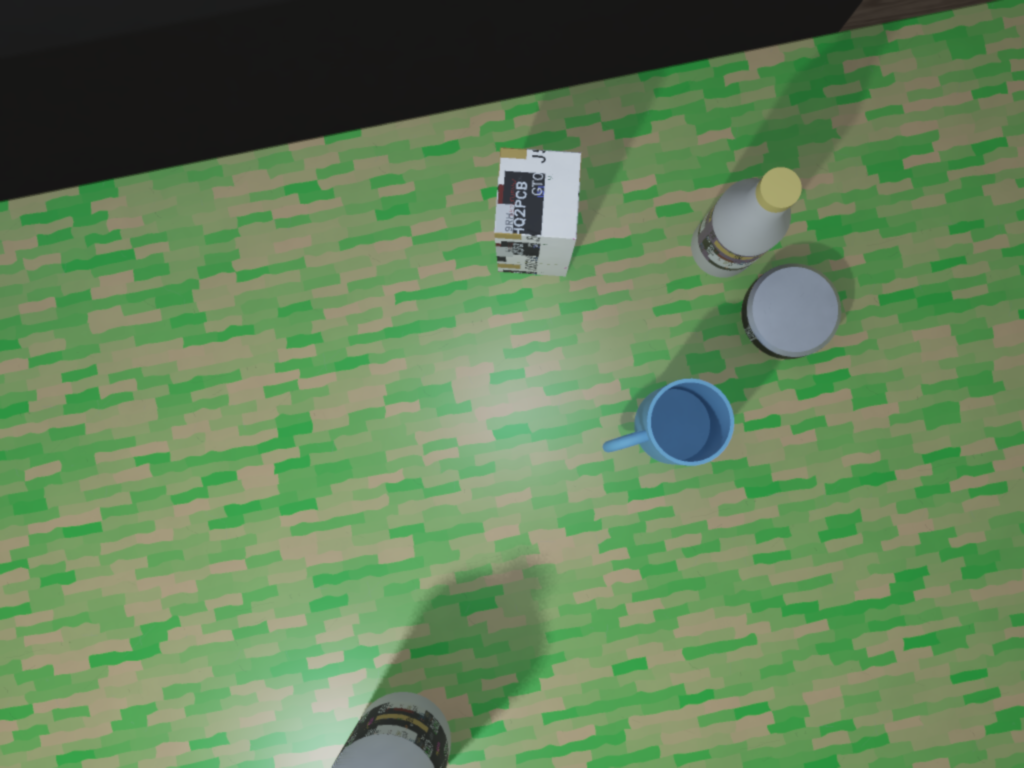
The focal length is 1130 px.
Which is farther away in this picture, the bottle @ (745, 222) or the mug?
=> The mug.
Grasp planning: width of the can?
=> roughly 3.5 inches
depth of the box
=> 34.2 inches.
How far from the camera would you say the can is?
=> 40.0 inches or so.
